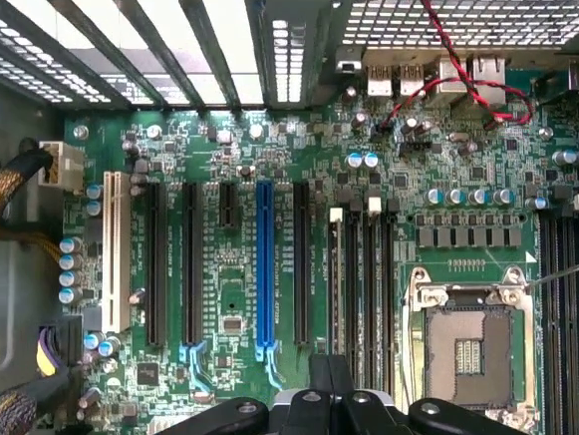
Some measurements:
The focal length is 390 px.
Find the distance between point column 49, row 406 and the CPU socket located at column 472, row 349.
21.3 cm
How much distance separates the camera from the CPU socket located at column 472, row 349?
22.2 cm
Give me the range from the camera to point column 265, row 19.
13.1 cm
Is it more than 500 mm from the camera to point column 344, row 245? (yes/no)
no
